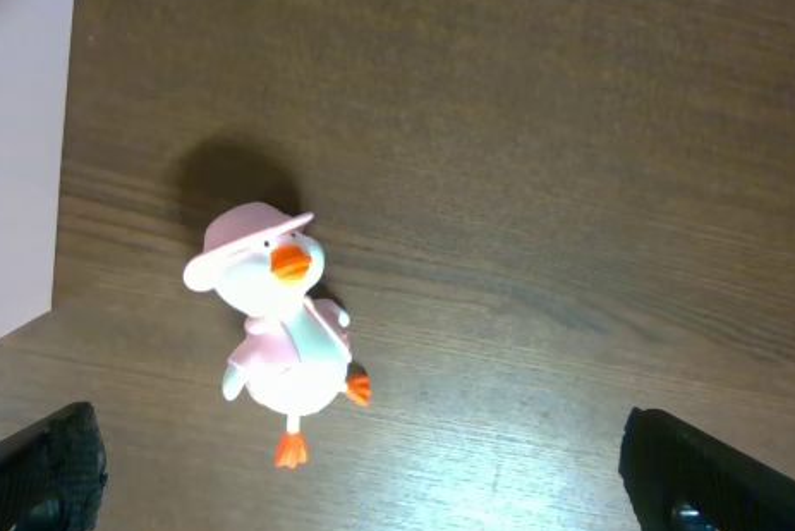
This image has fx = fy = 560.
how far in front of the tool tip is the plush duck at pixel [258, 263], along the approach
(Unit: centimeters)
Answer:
About 14.8 centimeters along the axis.
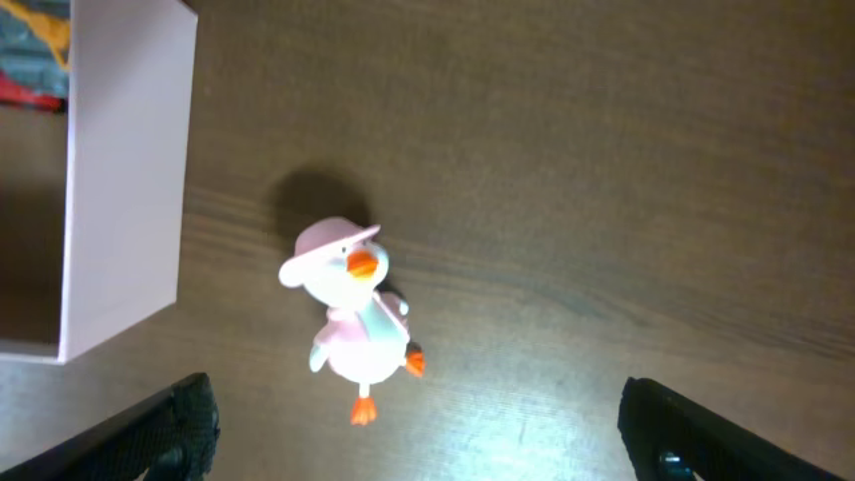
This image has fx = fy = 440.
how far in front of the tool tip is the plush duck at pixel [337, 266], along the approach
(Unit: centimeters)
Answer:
About 14.8 centimeters along the axis.
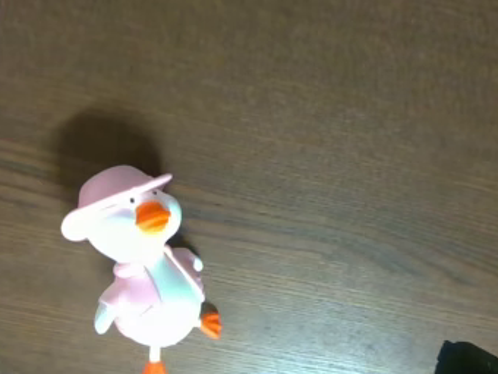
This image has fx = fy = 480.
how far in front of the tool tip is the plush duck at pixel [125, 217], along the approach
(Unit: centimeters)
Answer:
About 14.5 centimeters along the axis.
